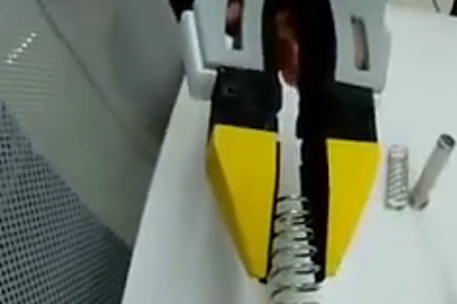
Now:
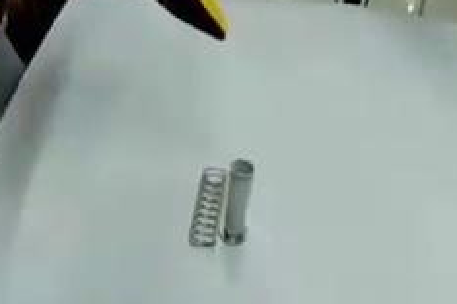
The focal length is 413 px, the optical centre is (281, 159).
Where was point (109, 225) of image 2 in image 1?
hidden
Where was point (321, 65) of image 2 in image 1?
[456, 71]
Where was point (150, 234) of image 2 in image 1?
hidden
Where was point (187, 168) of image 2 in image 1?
hidden
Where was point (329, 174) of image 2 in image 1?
out of view
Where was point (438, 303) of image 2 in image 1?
out of view
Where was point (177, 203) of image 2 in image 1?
hidden
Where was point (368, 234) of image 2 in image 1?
out of view
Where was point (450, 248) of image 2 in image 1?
out of view
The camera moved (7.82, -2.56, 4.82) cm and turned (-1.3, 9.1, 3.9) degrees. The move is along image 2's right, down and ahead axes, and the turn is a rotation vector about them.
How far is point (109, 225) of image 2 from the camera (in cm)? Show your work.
In image 1: hidden, so can't triangulate
Depth by eye ≈ 22.8 cm
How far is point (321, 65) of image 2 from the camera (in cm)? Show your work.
In image 1: (456, 71)
Lens distortion: too large to triangulate
Depth by eye ≈ 39.6 cm
